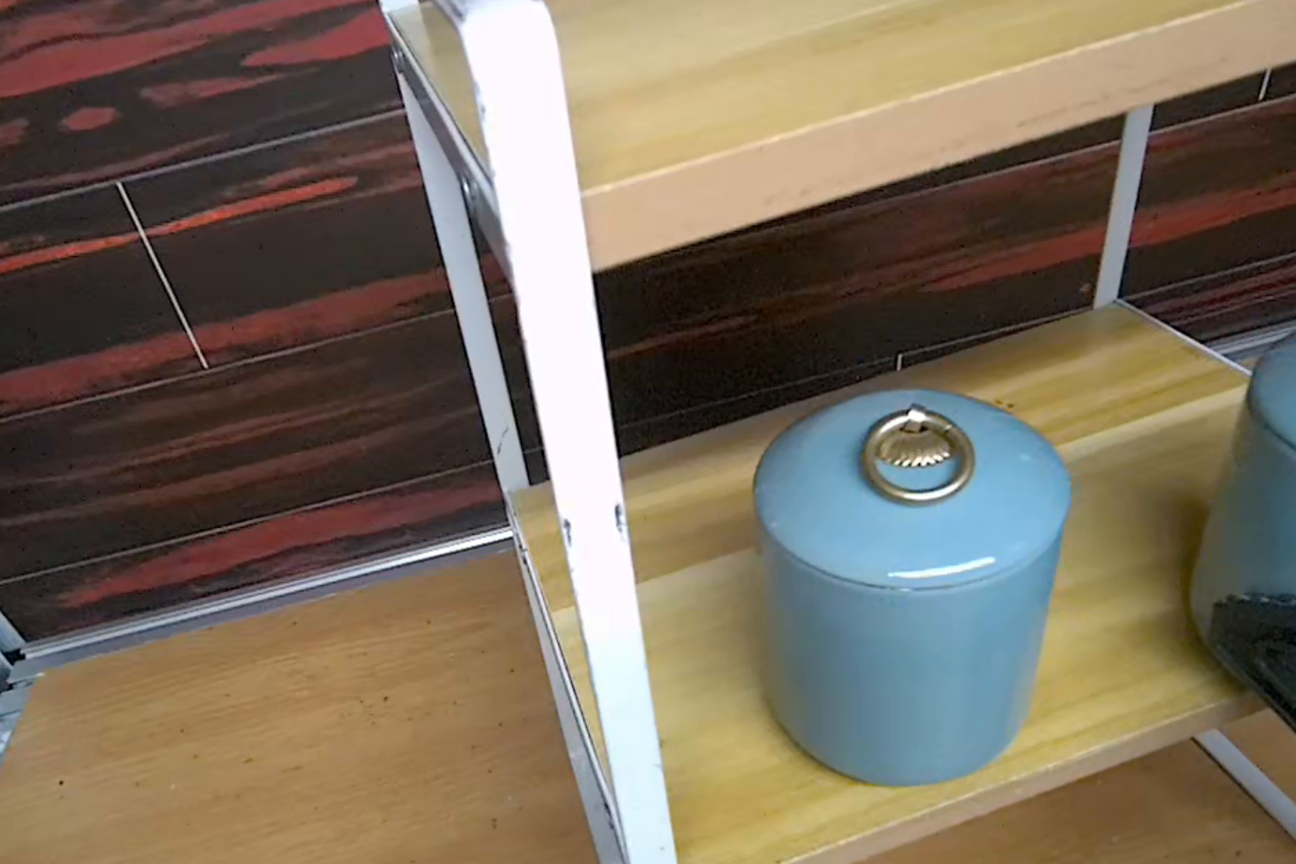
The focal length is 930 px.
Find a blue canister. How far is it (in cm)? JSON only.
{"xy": [908, 488], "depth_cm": 21.1}
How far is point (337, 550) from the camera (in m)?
0.659
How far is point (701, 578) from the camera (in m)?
0.330
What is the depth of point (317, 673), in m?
0.586
